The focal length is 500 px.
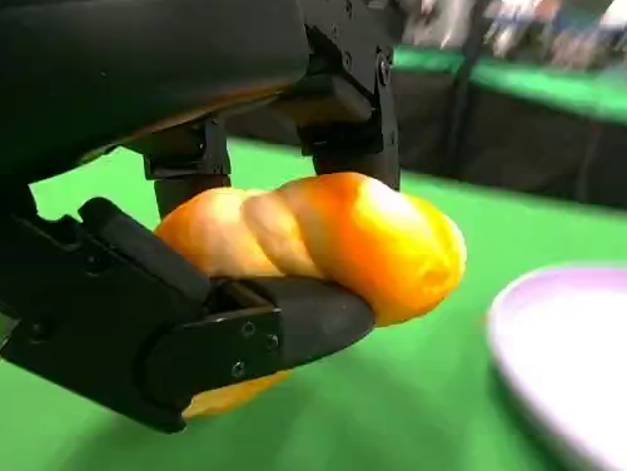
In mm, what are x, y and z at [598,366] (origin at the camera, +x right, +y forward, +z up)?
(131, 225, -60)

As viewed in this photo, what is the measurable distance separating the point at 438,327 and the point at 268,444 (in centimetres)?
11.3

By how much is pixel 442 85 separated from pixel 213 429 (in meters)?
0.873

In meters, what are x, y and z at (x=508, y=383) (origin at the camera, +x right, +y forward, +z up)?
(0.074, 0.187, -0.056)

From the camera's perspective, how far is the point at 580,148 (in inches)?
34.10

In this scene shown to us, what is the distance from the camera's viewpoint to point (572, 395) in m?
0.205

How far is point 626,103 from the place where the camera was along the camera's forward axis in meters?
0.843

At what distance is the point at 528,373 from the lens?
213 millimetres

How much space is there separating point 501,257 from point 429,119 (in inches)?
26.43

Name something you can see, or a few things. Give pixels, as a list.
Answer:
- bread [337,233]

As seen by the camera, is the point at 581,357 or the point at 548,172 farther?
the point at 548,172

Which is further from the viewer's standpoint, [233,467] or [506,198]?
[506,198]

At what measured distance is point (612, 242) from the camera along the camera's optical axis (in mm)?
387

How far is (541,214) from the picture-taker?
1.436 ft

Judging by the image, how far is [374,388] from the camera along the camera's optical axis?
204mm

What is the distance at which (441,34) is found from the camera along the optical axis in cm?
150.2

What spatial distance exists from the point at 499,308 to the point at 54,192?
0.346 m

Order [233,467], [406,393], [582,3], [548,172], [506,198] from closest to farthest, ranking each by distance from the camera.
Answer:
1. [233,467]
2. [406,393]
3. [506,198]
4. [548,172]
5. [582,3]
